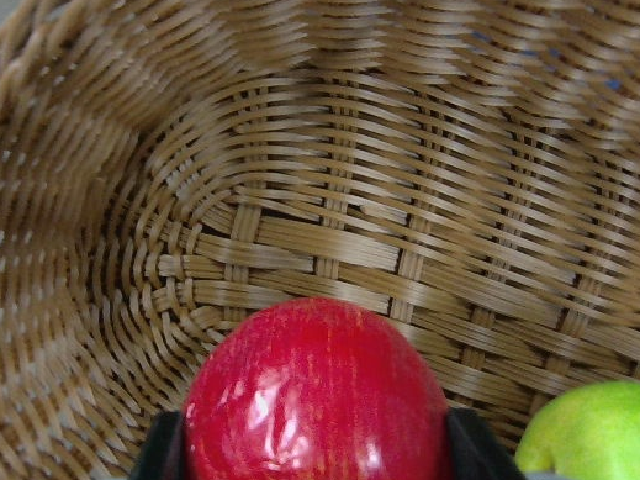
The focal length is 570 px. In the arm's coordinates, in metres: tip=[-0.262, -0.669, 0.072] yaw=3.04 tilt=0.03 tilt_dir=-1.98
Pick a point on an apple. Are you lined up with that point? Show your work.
Apple: at (313, 409)
Where the gripper would land: (314, 439)
Offset right in the picture ≈ -0.002 m
Offset up in the picture ≈ 0.019 m
Picture right, in the arm's axes = (cos(yaw), sin(yaw)) = (cos(3.04), sin(3.04)) = (-0.995, 0.101)
Picture up, in the arm's axes = (-sin(yaw), cos(yaw)) = (-0.101, -0.995)
Move = offset right × picture right + offset up × picture up = -0.002 × (-0.995, 0.101) + 0.019 × (-0.101, -0.995) = (0.000, -0.019) m
Target = tip + move = (-0.262, -0.669) + (0.000, -0.019) = (-0.262, -0.688) m
Length of the move = √(0.000² + (-0.019)²) = 0.019 m
Lined up (within 0.02 m)? 0.019 < 0.02, so yes
